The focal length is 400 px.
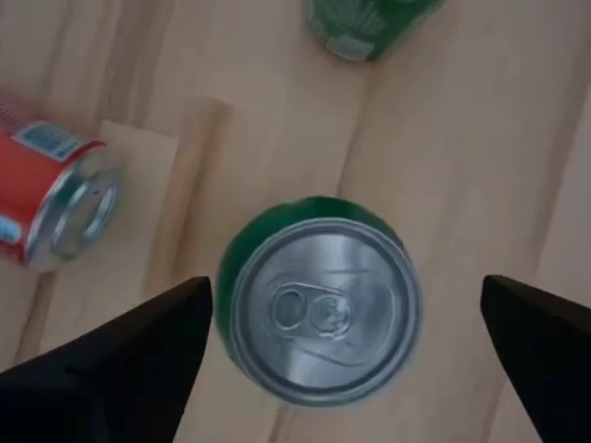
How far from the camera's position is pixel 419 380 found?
0.805 ft

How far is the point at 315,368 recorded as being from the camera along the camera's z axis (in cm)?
11.2

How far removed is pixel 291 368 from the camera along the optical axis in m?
0.112

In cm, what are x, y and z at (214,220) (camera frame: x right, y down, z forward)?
(-4.5, 0.0, 22.7)

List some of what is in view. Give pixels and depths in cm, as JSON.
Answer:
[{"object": "upright green can", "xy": [322, 307], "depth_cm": 11.1}]

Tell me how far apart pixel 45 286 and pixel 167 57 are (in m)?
0.140

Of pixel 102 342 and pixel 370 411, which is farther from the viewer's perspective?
pixel 370 411

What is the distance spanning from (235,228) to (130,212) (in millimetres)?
58

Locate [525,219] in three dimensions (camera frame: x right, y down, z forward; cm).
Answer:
(14.5, -0.1, 24.8)

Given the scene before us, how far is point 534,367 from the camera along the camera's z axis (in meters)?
0.083

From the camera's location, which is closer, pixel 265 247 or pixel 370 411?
pixel 265 247

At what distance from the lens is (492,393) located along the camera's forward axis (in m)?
0.251

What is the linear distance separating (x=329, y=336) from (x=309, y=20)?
180 mm

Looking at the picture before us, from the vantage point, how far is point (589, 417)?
2.74 inches

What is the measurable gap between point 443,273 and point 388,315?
14.6 cm

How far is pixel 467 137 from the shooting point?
24.1 cm

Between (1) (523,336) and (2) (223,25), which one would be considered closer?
(1) (523,336)

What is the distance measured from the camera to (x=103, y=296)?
222 mm
